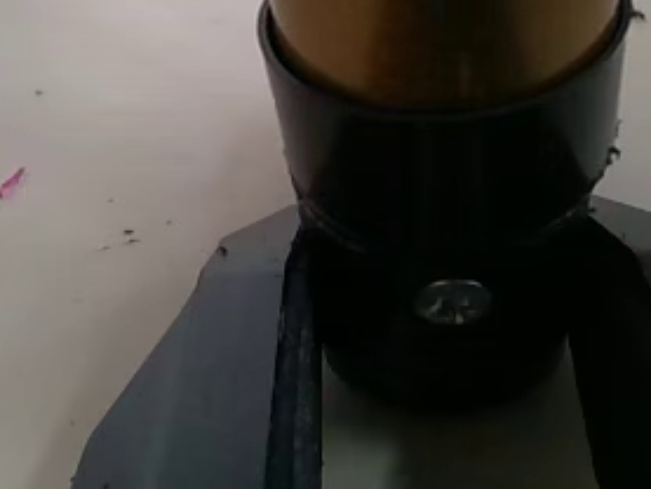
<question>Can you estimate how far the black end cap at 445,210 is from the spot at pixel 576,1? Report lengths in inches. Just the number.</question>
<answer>0.8</answer>
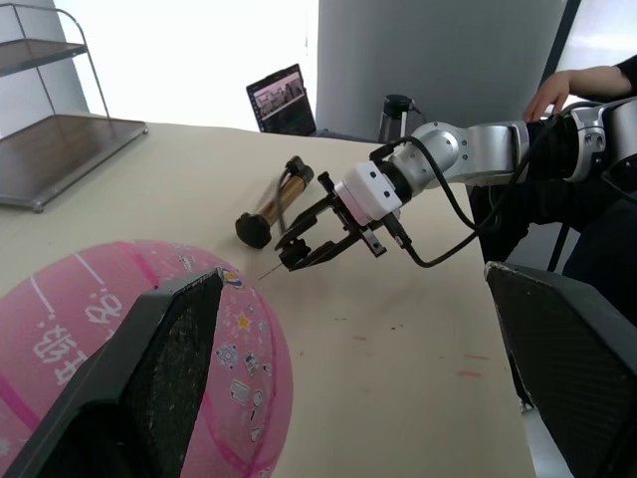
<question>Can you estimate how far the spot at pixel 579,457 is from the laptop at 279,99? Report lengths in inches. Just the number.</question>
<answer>43.6</answer>
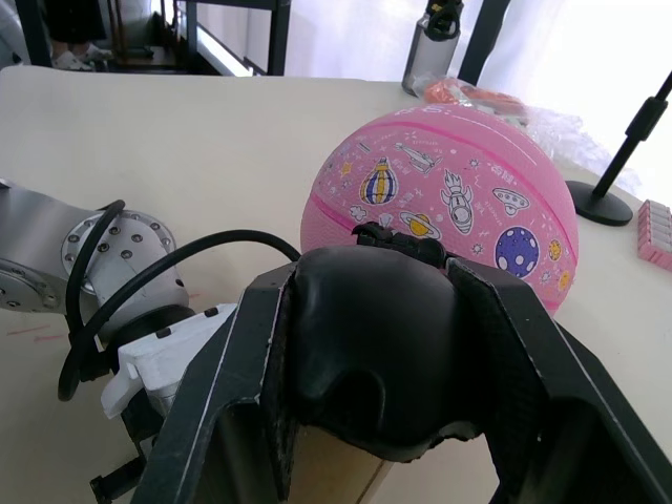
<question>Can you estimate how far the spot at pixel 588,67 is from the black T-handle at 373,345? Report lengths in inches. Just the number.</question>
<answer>36.6</answer>
